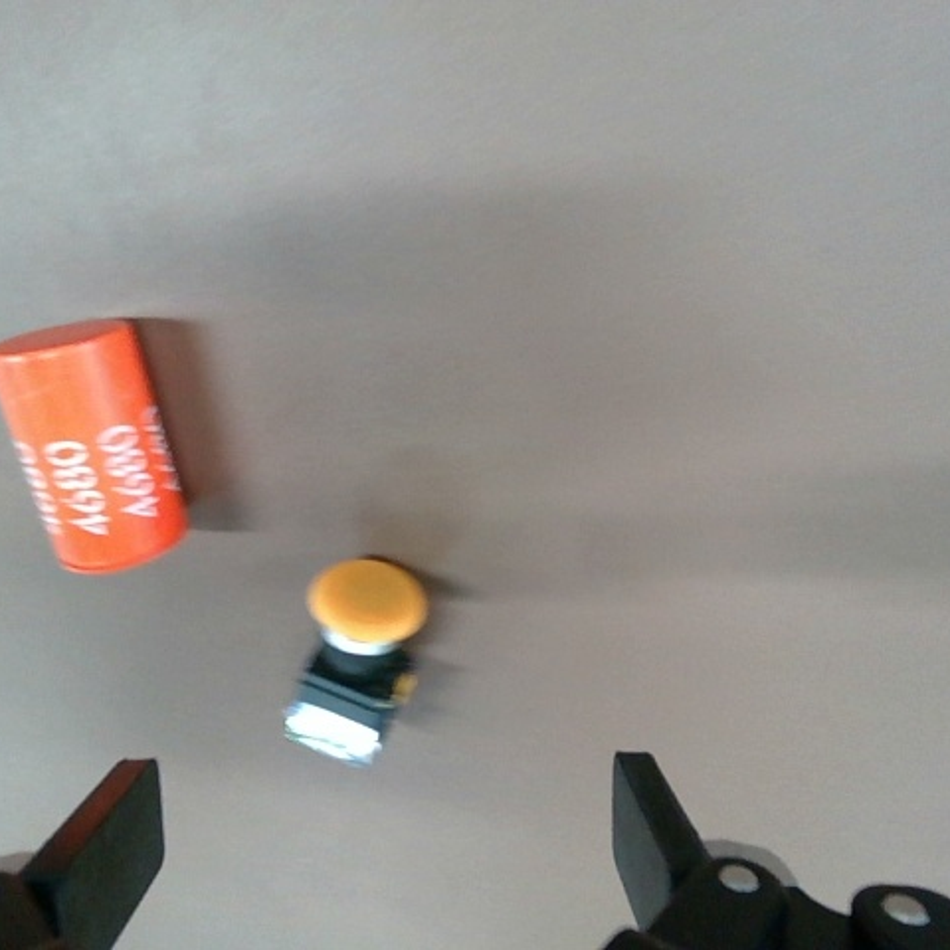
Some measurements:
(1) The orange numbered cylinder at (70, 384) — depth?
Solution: 24.4 cm.
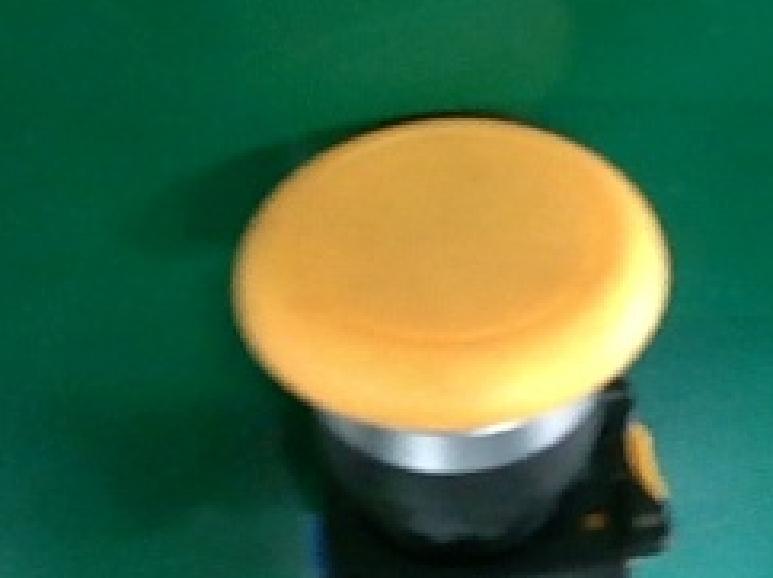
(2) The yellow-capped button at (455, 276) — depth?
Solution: 11.6 cm.
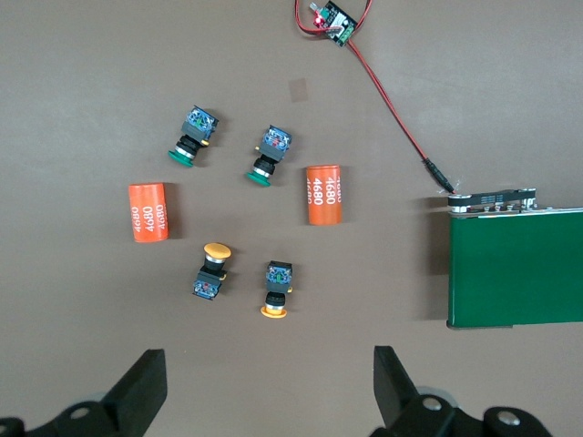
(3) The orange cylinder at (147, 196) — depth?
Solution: 48.3 cm.
